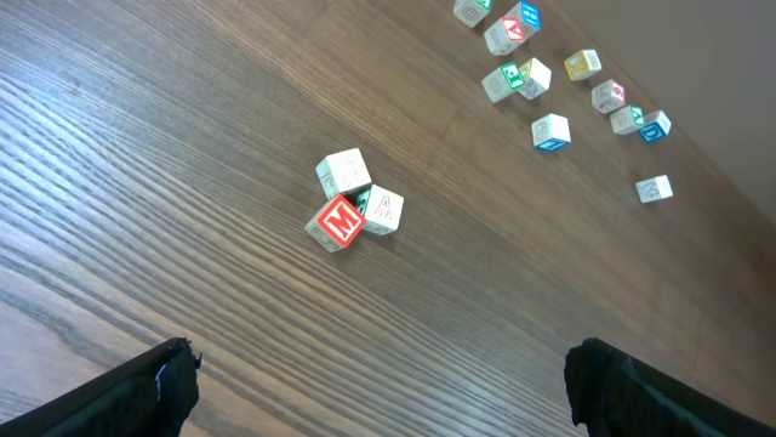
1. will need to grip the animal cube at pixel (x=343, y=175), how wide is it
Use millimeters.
38 mm
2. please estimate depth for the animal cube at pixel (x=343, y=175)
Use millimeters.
302 mm
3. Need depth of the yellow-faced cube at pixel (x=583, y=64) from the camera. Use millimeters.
505 mm
